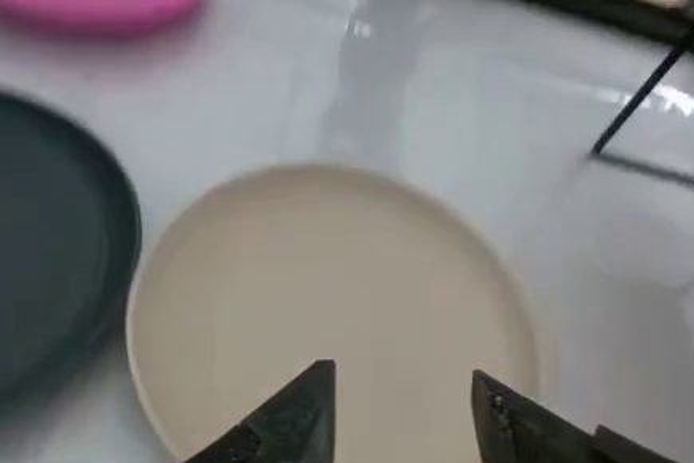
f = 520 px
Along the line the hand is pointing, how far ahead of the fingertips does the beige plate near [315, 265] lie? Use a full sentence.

Measured along the approach axis, the fingertips are short of the beige plate by 17.4 cm.

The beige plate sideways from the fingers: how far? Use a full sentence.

The lateral offset of the beige plate from the gripper fingertips is 2.9 cm to the left.

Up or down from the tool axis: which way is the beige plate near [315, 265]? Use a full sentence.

To aim directly at the beige plate near [315, 265], the end effector must shift, in its own frame, down.

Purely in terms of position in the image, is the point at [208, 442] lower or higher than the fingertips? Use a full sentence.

In the image, the point at [208, 442] appears lower than the fingertips.

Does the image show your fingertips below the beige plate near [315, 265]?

Yes.

